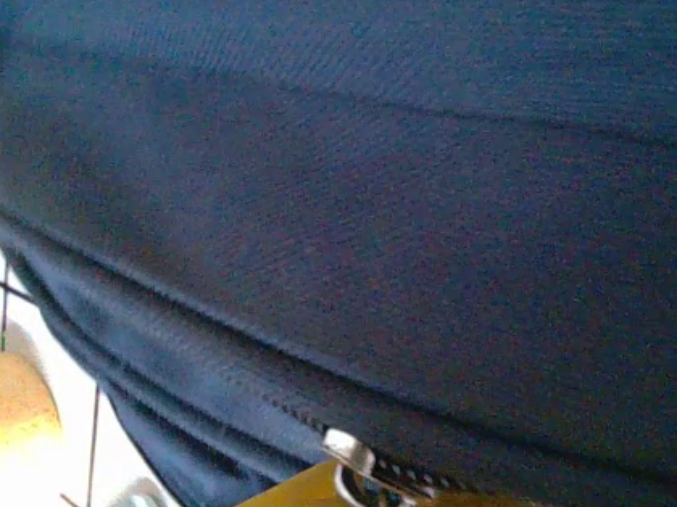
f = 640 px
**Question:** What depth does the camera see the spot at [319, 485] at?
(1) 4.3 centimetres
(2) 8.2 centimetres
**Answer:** 2

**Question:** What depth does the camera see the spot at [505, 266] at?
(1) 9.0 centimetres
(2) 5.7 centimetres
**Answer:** 1

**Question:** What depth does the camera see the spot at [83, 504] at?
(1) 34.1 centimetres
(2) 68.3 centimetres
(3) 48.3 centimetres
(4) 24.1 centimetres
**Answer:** 1

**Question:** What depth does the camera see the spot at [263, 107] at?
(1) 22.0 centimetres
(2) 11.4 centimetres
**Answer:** 2

